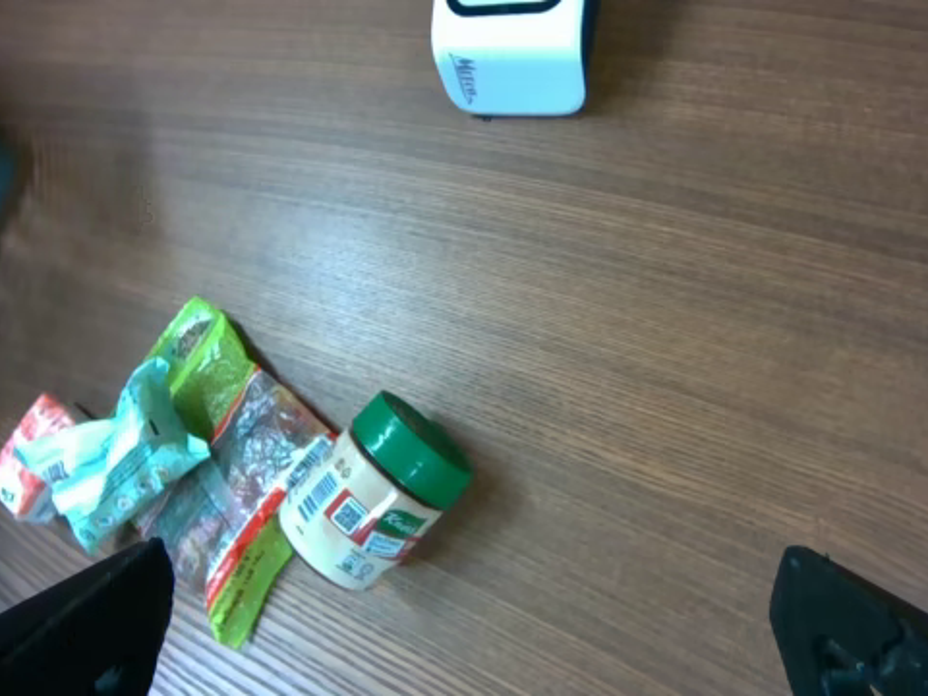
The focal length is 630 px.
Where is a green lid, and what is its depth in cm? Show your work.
Pixel: (406, 443)
Endpoints: (365, 409), (460, 491)
Size in pixels = √((460 - 365)² + (491 - 409)²) = 125 px
Physical size ≈ 6.2 cm
Distance = focal length × physical size / size in pixels = 630 × 6.2 / 125 = 31.2 cm
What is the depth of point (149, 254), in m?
0.473
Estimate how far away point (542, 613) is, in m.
0.320
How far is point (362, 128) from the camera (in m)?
0.441
